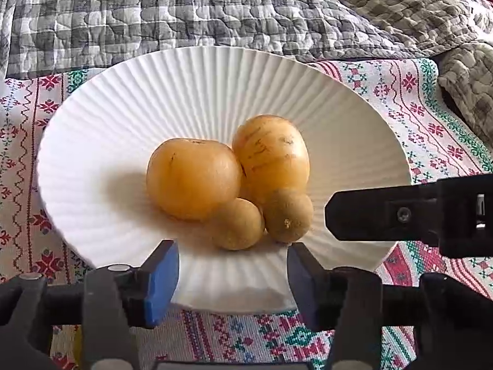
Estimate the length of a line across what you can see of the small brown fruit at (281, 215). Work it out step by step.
True span ≈ 2.4 cm
Edge pixels: (263, 215), (312, 215)
Span in pixels = 312 − 263 = 49 px
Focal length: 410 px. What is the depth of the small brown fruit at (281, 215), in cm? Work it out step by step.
Depth = focal length × true span ÷ span in pixels = 410 × 2.4 ÷ 49 = 20.1 cm
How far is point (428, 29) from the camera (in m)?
0.381
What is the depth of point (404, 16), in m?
0.401
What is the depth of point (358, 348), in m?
0.067
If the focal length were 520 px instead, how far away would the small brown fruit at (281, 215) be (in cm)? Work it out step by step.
Depth = focal length × true span ÷ span in pixels = 520 × 2.4 ÷ 49 = 25.5 cm
